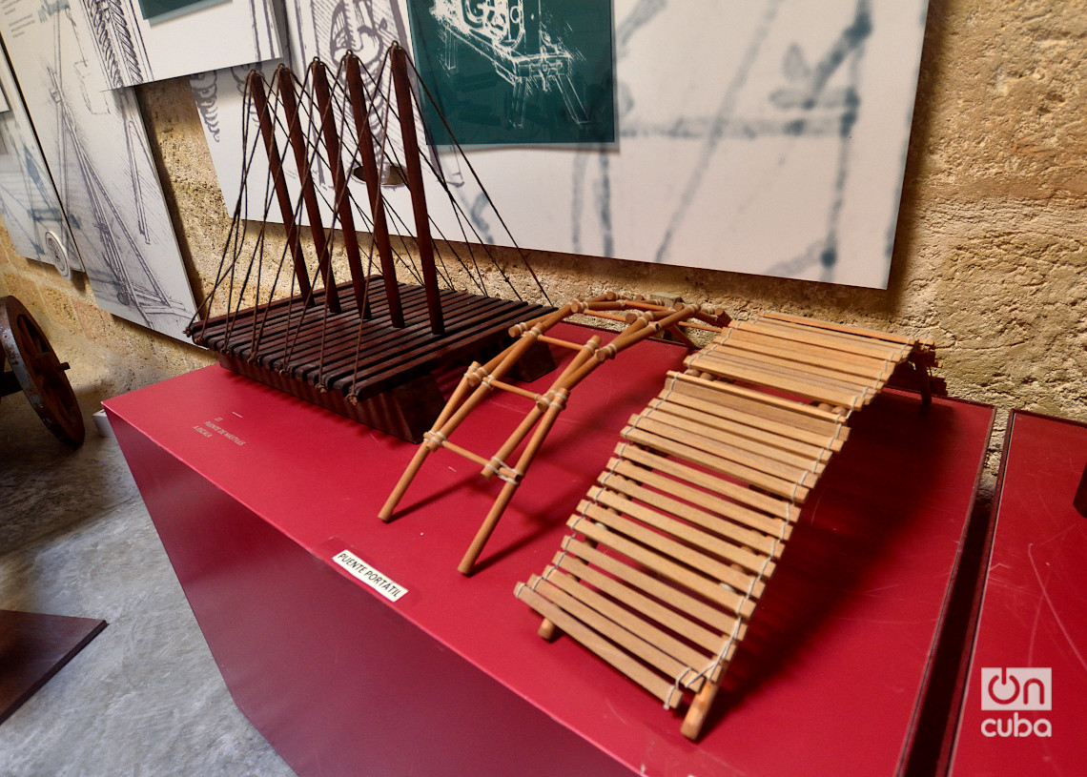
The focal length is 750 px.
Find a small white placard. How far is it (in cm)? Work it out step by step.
Pixel: (370, 575)
Edges: (336, 554), (401, 596)
Span in the image = sqrt((401 - 336)**2 + (596 - 554)**2) = 77 px
Physical span ~ 9.4 cm
Distance from the camera = focal length * physical span / span in the image = 750 * 9.4 / 77 = 91.6 cm
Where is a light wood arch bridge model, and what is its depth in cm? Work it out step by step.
Pixel: (711, 499)
Edges: (600, 655), (835, 326)
Span in the image = sqrt((835 - 600)**2 + (655 - 326)**2) = 404 px
Physical span ~ 43.7 cm
Distance from the camera = focal length * physical span / span in the image = 750 * 43.7 / 404 = 81.1 cm
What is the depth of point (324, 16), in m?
1.74
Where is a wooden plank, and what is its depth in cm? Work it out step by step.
Pixel: (728, 450)
Edges: (629, 419), (814, 480)
Span in the image = sqrt((814 - 629)**2 + (480 - 419)**2) = 195 px
Physical span ~ 21.1 cm
Distance from the camera = focal length * physical span / span in the image = 750 * 21.1 / 195 = 81.2 cm
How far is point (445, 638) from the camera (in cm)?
82.3
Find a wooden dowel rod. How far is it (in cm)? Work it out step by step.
Pixel: (417, 185)
Edges: (395, 44), (438, 333)
Span in the image = sqrt((438 - 395)**2 + (333 - 44)**2) = 292 px
Physical span ~ 46.5 cm
Distance from the camera = focal length * physical span / span in the image = 750 * 46.5 / 292 = 119.4 cm
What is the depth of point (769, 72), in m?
1.15
